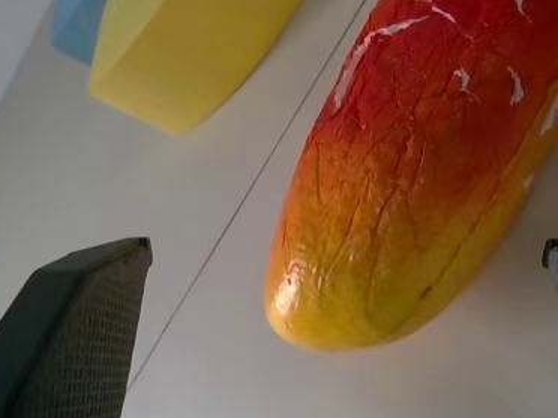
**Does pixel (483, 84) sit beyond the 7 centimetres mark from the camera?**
yes

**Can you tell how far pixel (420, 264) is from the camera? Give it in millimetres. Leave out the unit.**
122

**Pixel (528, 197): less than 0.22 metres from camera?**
yes

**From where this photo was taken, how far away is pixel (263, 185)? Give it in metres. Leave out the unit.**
0.233

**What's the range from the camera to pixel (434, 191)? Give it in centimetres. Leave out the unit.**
11.8

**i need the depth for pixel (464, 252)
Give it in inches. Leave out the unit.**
4.9

